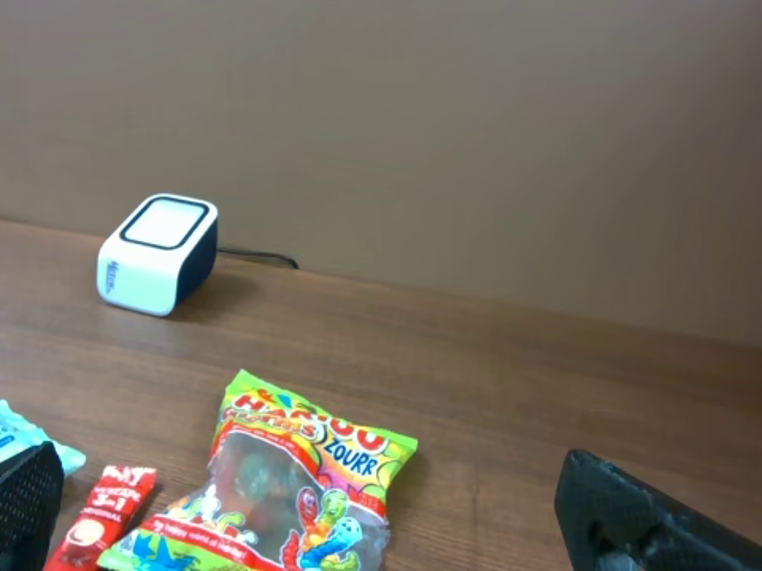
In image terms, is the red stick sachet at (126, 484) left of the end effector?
Yes.
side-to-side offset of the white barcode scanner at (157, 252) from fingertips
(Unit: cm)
Left: 14.9 centimeters.
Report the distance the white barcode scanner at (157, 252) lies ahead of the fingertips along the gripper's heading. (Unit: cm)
39.0 centimeters.
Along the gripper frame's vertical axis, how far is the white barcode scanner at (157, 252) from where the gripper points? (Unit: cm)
Down: 10.8 centimeters.
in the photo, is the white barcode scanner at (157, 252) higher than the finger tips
Yes.
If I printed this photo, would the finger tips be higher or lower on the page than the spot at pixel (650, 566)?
Higher.
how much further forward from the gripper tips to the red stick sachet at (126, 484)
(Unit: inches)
6.1 inches.
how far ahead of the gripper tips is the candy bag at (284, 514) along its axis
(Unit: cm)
12.6 centimeters.
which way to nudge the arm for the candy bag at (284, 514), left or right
Left.
